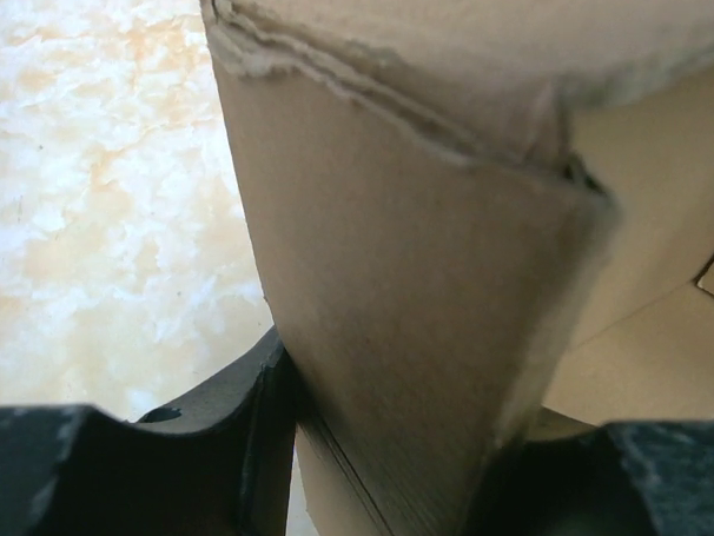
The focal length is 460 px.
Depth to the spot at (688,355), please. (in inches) 10 inches.
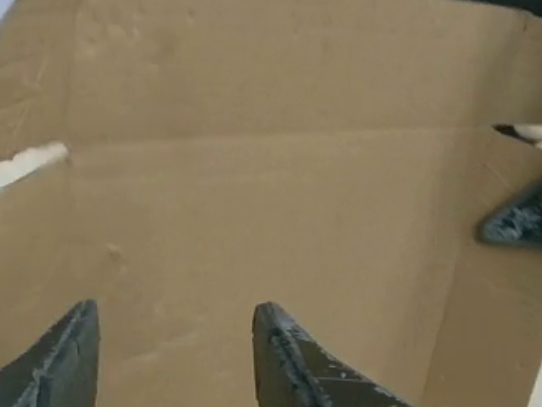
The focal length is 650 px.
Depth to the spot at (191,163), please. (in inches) 9 inches.
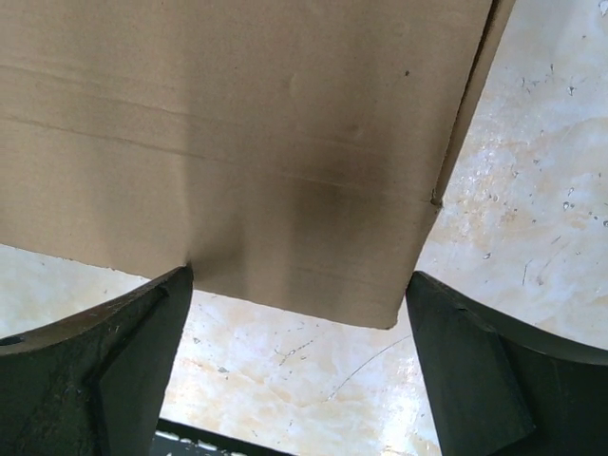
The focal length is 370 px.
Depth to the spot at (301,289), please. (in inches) 6 inches.
